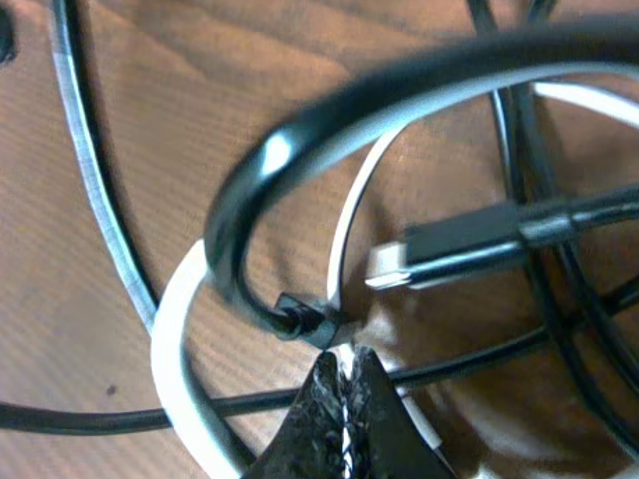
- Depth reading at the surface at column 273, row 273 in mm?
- 139 mm.
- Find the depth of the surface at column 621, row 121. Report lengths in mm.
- 97 mm.
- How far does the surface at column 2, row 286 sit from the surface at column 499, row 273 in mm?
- 219 mm.
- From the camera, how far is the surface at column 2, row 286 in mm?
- 213 mm.
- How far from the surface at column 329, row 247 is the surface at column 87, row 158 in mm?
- 121 mm.
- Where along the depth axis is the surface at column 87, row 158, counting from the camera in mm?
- 189 mm.
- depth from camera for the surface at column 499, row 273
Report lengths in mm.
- 107 mm.
